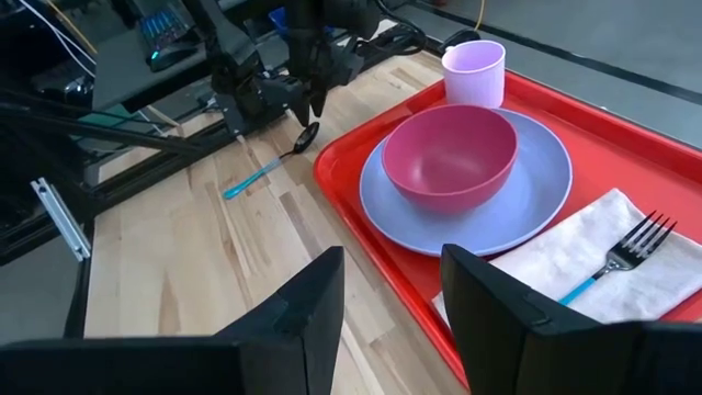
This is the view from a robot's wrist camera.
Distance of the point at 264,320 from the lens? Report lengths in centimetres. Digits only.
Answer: 6.2
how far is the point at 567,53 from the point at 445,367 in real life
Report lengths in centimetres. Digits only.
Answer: 230.9
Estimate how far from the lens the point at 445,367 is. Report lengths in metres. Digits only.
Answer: 0.329
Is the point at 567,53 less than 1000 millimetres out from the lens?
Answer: No.
